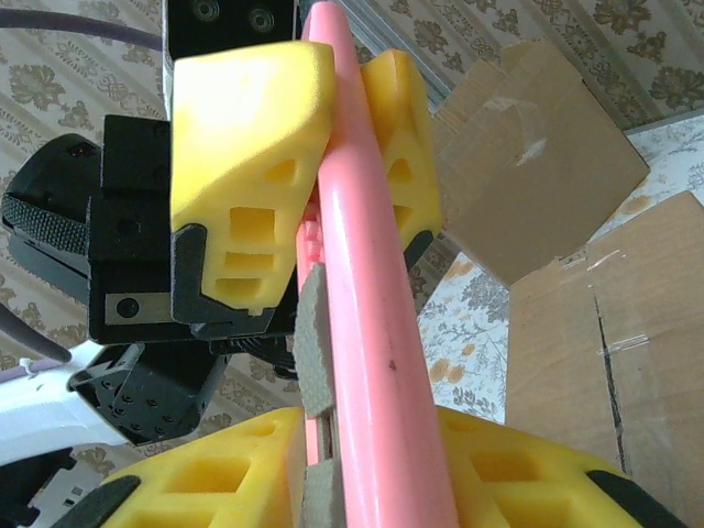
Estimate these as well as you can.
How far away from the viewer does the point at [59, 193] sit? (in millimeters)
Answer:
Roughly 180 mm.
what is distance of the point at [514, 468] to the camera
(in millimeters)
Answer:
Roughly 71 mm.
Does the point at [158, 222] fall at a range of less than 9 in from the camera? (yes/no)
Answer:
Yes.
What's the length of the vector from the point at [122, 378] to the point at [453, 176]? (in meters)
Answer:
Roughly 0.390 m.
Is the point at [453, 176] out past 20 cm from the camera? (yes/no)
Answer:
Yes.
